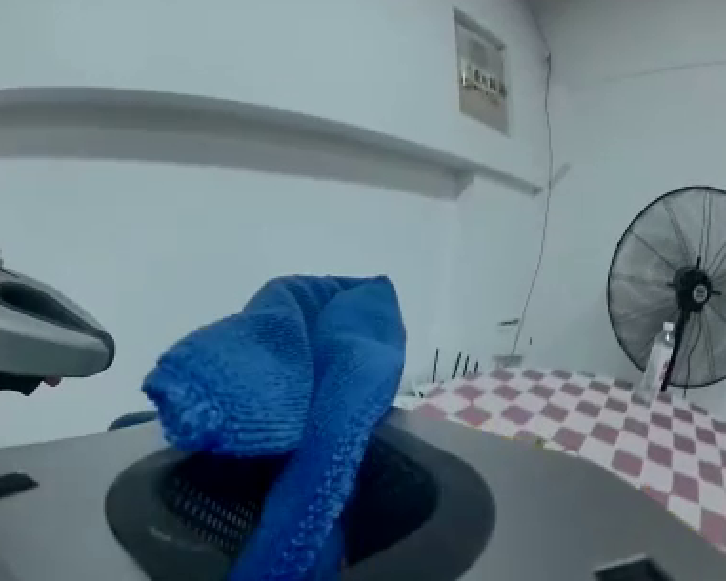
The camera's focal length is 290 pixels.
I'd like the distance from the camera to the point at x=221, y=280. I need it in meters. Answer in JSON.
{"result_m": 0.86}
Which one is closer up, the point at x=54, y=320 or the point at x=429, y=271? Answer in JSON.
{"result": "point at x=54, y=320"}
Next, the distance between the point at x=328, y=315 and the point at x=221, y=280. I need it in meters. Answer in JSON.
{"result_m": 0.87}
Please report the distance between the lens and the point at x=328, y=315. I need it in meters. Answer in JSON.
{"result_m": 0.11}
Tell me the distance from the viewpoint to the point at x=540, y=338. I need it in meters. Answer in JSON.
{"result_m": 1.75}
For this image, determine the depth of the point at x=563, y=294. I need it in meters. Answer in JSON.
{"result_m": 1.64}
